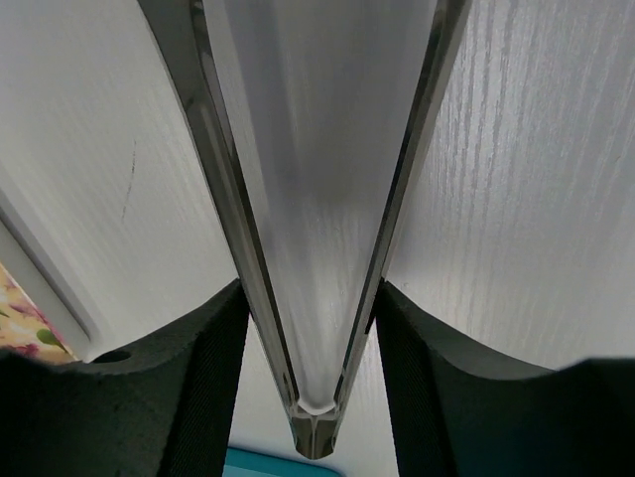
In this image, the spot at pixel (493, 318) is behind the spot at pixel (155, 334) by roughly 69 mm.
Between the spot at pixel (253, 365) and the spot at pixel (287, 81), the nearer to the camera turns out to be the spot at pixel (287, 81).
Measured in 3D, the distance from the spot at pixel (155, 334) to the spot at pixel (253, 365) is 118 mm.
Taking depth into account, the spot at pixel (493, 318) and the spot at pixel (287, 81) are 123 mm apart.
Measured from the camera, the closer of the spot at pixel (402, 79) and the spot at pixel (468, 226) is the spot at pixel (402, 79).
The direct distance between the spot at pixel (468, 226) and the spot at pixel (402, 79) works out to 56 mm.
